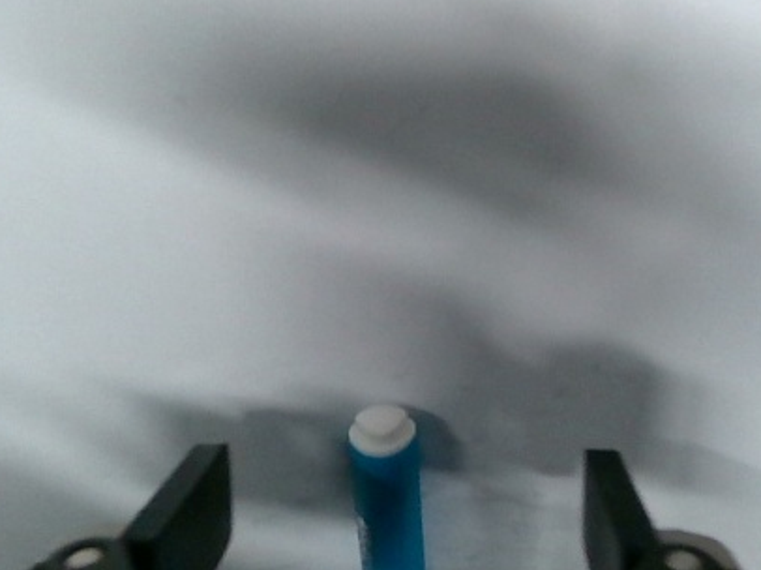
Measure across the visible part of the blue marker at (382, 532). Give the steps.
True size ≈ 1.5 cm
Edge pixels: (359, 534), (423, 530)
Apparent size = √((423 − 359)² + (534 − 530)²) = 64 px
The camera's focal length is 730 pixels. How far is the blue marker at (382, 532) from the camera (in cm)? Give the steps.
Distance = focal length × true size / apparent size = 730 × 1.5 / 64 = 17.1 cm
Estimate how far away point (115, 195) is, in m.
0.159
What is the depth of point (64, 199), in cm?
16.0
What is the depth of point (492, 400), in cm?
17.0
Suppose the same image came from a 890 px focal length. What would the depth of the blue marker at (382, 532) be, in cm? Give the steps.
Distance = focal length × true size / apparent size = 890 × 1.5 / 64 = 20.9 cm
